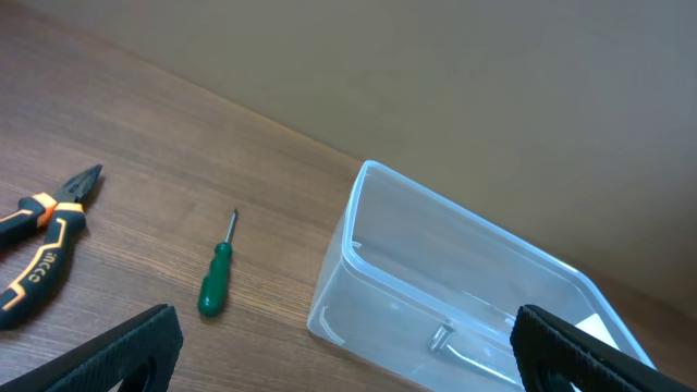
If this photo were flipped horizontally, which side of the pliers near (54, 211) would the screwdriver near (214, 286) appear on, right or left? Left.
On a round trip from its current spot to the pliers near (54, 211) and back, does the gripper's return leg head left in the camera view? No.
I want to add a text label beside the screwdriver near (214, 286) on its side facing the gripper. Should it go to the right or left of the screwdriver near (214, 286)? Right.
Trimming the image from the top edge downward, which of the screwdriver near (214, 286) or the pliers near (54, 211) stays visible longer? The screwdriver.
